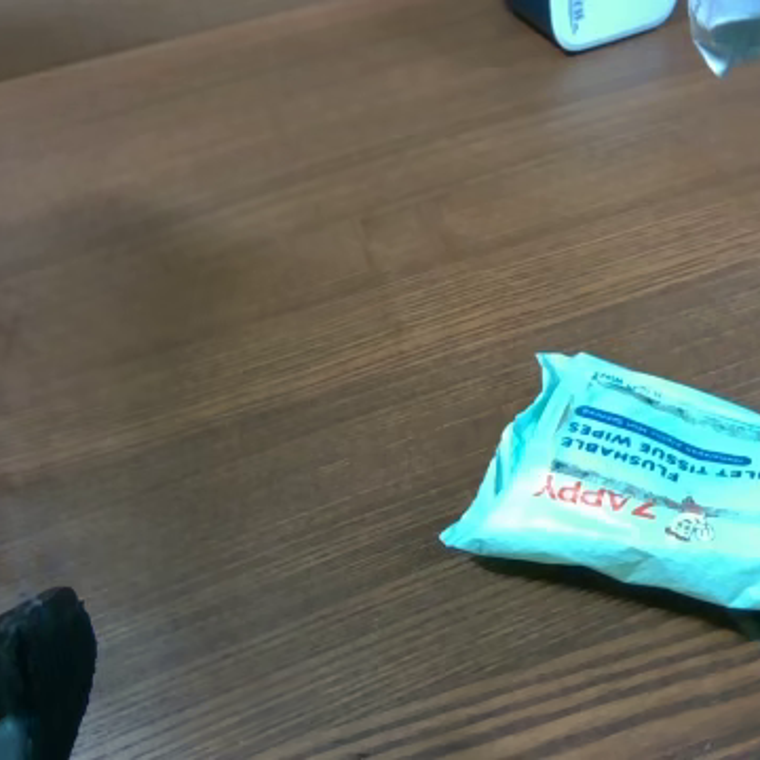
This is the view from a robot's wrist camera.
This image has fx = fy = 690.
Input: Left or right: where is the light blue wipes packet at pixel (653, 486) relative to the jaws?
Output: right
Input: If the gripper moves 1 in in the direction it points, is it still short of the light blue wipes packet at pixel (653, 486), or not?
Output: Yes
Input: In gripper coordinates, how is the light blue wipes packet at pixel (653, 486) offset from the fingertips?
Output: Right by 2.2 in, down by 1.3 in, forward by 3.2 in
